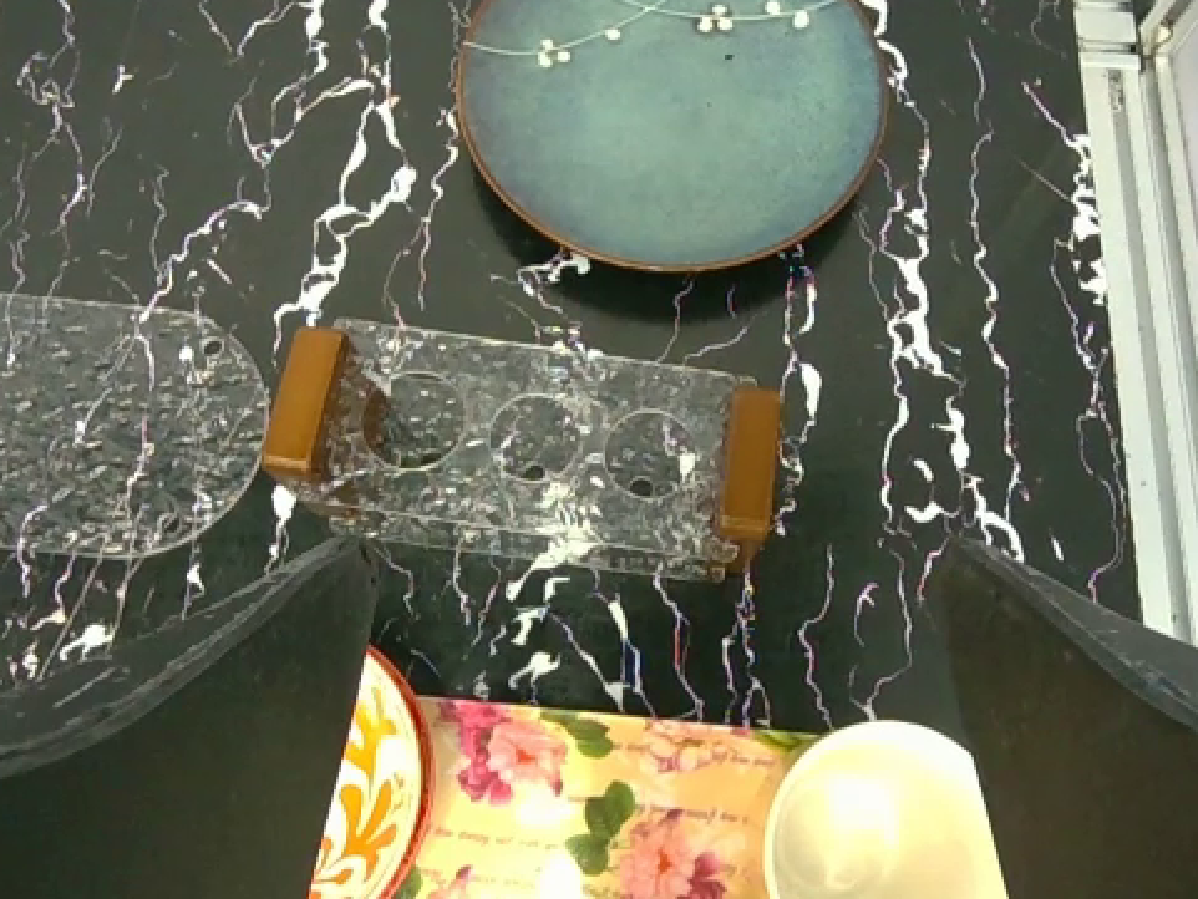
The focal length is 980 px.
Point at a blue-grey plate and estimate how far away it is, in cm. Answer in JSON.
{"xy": [673, 83], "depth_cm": 50.2}
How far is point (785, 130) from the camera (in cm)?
49.2
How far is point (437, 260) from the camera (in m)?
0.47
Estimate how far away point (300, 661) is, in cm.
11.9
